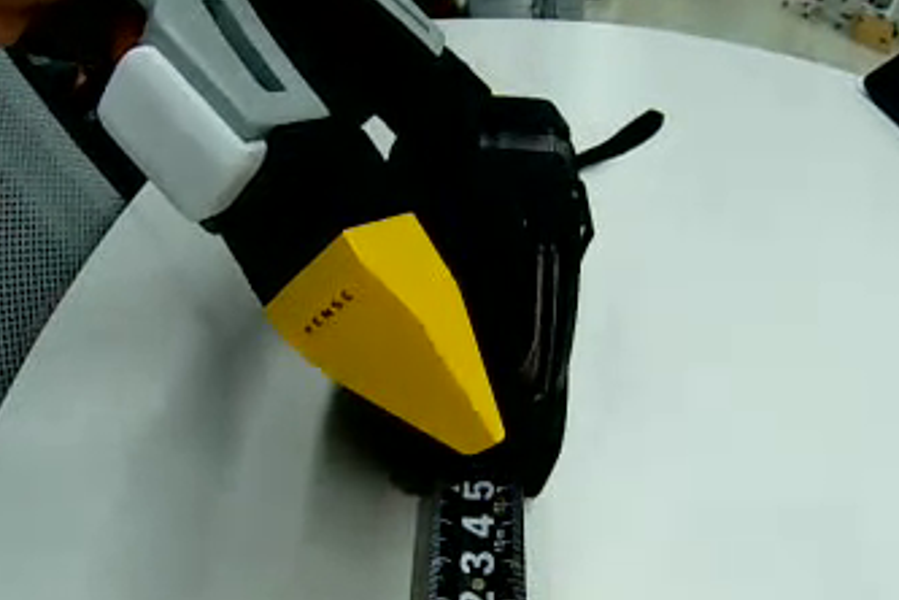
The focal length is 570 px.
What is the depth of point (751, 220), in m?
0.244
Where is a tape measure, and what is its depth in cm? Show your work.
Location: (476, 525)
Endpoints: (425, 589), (525, 589)
Size in the image = 525 - 425 = 100 px
Physical size ≈ 2.2 cm
Depth = focal length · physical size / size in the image = 570 · 2.2 / 100 = 12.5 cm
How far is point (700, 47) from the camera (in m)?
0.414
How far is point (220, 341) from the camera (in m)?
0.198
